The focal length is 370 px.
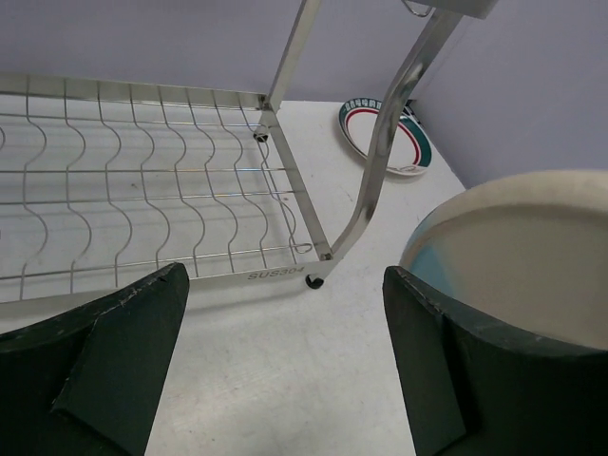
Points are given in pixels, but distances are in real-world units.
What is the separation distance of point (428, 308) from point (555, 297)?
89mm

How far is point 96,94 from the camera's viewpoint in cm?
49.5

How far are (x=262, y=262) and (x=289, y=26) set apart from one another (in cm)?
38.3

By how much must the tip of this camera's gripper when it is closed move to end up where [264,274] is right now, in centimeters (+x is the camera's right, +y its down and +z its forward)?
(-2.9, 2.8, 24.6)

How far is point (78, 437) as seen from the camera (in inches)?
3.16

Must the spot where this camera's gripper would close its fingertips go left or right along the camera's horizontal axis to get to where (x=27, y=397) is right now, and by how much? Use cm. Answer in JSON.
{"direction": "left", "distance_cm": 4.1}

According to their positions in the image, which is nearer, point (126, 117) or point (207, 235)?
point (207, 235)

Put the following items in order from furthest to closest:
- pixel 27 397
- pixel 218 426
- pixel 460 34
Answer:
pixel 460 34
pixel 218 426
pixel 27 397

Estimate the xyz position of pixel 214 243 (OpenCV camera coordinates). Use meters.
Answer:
(-0.104, 0.015, 0.470)

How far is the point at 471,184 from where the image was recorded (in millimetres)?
768

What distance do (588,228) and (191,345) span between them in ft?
1.183

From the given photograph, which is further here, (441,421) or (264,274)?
(264,274)

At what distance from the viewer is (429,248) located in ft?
0.622

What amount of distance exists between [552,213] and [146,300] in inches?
5.77

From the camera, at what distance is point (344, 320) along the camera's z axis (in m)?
0.473

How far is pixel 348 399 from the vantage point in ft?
1.372

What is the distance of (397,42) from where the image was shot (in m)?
0.690

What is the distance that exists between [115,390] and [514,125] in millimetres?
775

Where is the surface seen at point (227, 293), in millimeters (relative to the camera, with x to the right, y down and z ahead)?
(-82, 73, 441)

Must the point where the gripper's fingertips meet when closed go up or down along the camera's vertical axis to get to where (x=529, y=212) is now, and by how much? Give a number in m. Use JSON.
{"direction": "up", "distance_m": 0.024}

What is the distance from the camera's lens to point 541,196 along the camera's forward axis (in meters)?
0.142

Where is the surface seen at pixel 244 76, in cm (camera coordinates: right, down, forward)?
(-9.0, -26.6, 63.7)

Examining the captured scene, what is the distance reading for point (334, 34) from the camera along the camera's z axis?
0.628 m

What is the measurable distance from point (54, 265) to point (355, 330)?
351 mm

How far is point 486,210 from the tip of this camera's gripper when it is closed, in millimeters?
90

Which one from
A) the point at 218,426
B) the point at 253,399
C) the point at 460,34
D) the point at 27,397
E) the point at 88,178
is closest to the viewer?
the point at 27,397

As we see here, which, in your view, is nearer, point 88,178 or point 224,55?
point 88,178
